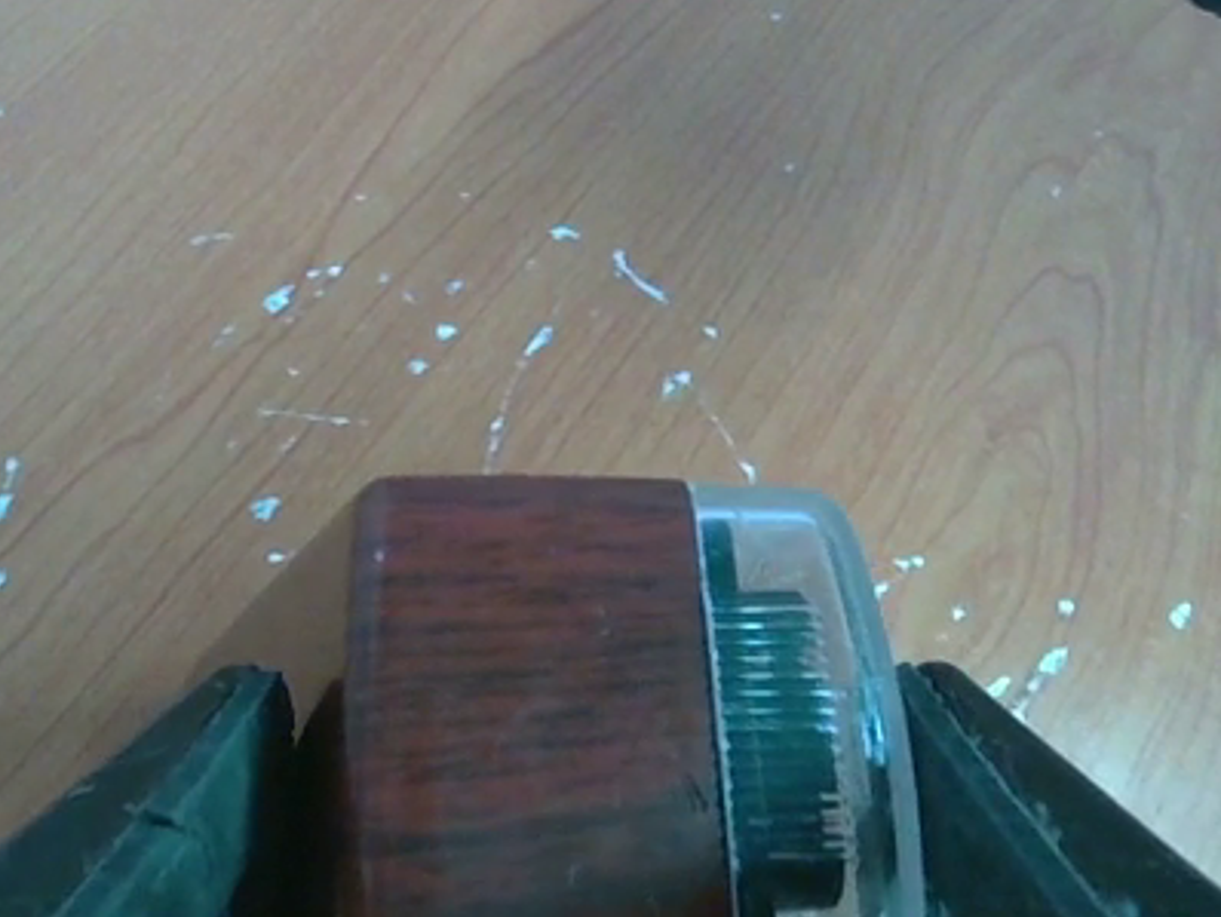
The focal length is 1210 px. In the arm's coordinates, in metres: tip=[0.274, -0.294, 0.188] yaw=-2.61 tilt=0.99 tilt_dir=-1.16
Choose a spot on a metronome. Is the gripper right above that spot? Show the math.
Metronome: at (516, 743)
Spot straight below the gripper: (583, 740)
Gap right in the image: about -0.008 m
Gap up in the image: about -0.003 m
Image right, in the arm's axes = (cos(yaw), sin(yaw)) = (cos(-2.61), sin(-2.61)) = (-0.862, -0.507)
Image up, in the arm's axes = (-sin(yaw), cos(yaw)) = (0.507, -0.862)
Move = gap right * image right + gap up * image up = -0.008 * (-0.862, -0.507) + (-0.003) * (0.507, -0.862) = (0.005, 0.007) m
Goal = tip + move = (0.274, -0.294) + (0.005, 0.007) = (0.279, -0.287) m
Length of the move = sqrt(0.005^2 + 0.007^2) = 0.009 m
Lined up (within 0.02 m)? 0.009 < 0.02, so yes
